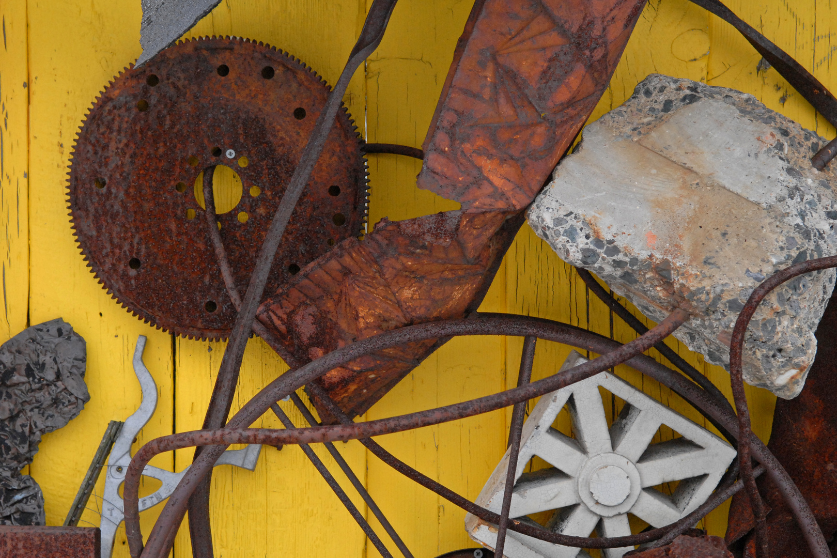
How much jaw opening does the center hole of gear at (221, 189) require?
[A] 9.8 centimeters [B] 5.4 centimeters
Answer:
B
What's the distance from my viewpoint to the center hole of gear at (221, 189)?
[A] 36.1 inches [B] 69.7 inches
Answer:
A
